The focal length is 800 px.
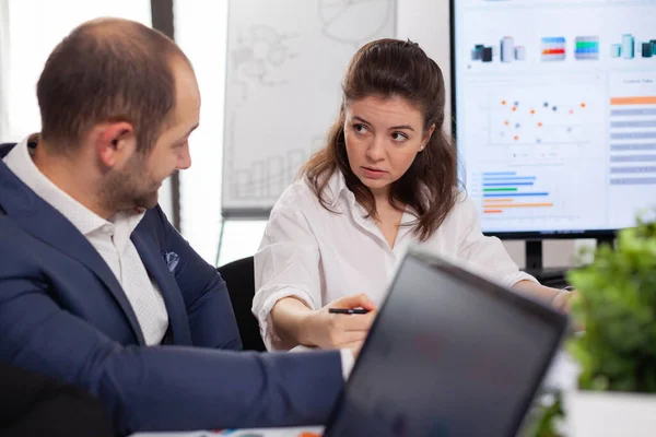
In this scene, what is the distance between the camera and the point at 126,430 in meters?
1.08

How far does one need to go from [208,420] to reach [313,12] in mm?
2852

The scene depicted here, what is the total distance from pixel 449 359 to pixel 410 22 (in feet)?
10.4

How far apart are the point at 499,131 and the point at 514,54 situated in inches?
9.8

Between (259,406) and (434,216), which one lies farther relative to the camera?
(434,216)

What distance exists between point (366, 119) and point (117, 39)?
710 mm

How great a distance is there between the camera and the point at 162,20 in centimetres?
399

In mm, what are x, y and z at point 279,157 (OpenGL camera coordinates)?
(-227, 283, -3709)

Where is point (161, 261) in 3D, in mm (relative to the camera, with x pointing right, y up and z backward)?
(-330, -86, -1578)

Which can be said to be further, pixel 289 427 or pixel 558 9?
pixel 558 9

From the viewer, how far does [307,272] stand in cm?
187

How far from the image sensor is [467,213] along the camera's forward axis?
207cm

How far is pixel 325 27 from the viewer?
3648 mm

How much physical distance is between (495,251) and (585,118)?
738 mm

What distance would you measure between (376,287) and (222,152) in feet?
6.60

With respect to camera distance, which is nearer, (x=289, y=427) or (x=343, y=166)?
(x=289, y=427)

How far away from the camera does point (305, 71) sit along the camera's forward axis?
12.0 ft

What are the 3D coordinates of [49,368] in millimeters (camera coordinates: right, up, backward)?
(-374, -202, -1070)

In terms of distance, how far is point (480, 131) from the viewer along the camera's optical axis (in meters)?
2.55

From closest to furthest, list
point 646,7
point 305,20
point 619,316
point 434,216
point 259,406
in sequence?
point 619,316, point 259,406, point 434,216, point 646,7, point 305,20

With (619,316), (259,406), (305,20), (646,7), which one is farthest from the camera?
(305,20)

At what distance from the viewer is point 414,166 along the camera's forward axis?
207 cm

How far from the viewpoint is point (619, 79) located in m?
2.49
